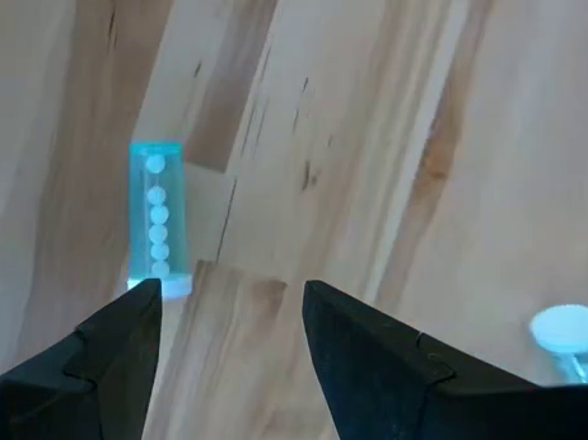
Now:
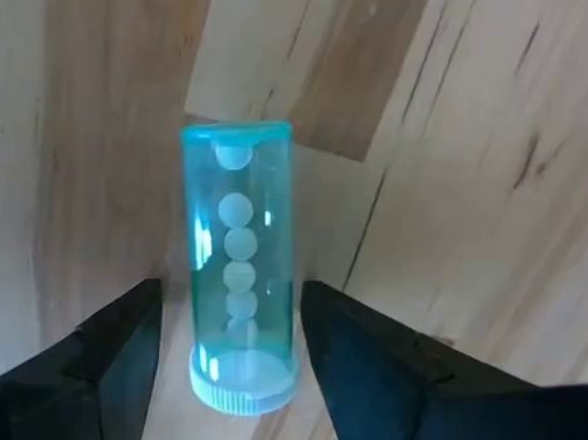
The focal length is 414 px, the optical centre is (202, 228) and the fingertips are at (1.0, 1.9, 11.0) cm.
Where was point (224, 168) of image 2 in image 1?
[150, 171]
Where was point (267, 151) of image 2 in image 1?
[172, 162]
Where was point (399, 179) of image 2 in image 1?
[243, 184]
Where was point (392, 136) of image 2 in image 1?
[237, 161]
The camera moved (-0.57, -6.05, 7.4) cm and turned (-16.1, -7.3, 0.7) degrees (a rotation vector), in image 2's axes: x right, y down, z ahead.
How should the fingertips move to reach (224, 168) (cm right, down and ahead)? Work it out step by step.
Match in image 1: (150, 171)
Lens distortion: small
Without the rotation = (150, 171) rotated by (16.1, 7.3, -0.7) degrees = (200, 45)
Parallax in y = 45 − 168 = -123 px
Pixels from centre = 45 − 228 = -183 px
Depth = (focal length × move down − pixels from centre × move ahead) / parallax = (414 × (-6.05) − (-183) × 7.4) / (-123) = (-2504.7 − (-1354.2)) / (-123) = -1150.5 / (-123) = 9.4 cm
Right of the camera = (x − centre x) × depth / focal length = (224 − 202) × 9.4 / 414 = 0.5 cm
Down from the camera = (y − centre y) × depth / focal length = (168 − 228) × 9.4 / 414 = -1.4 cm
Offset = (right, down, depth) − fingertips = (0.5, -1.4, 9.4) − (1.0, 1.9, 11.0) = (-0.5, -3.3, -1.6) cm
Between the fingers? no
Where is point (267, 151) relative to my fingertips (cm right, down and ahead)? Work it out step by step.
Match in image 1: (172, 162)
Lens distortion: small
Without the rotation = (172, 162) rotated by (16.1, 7.3, -0.7) degrees = (223, 34)
Parallax in y = 34 − 151 = -117 px
Pixels from centre = 34 − 228 = -194 px
Depth = (focal length × move down − pixels from centre × move ahead) / parallax = (414 × (-6.05) − (-194) × 7.4) / (-117) = (-2504.7 − (-1435.6)) / (-117) = -1069.1 / (-117) = 9.1 cm
Right of the camera = (x − centre x) × depth / focal length = (267 − 202) × 9.1 / 414 = 1.4 cm
Down from the camera = (y − centre y) × depth / focal length = (151 − 228) × 9.1 / 414 = -1.7 cm
Offset = (right, down, depth) − fingertips = (1.4, -1.7, 9.1) − (1.0, 1.9, 11.0) = (0.4, -3.6, -1.9) cm
Between the fingers? no
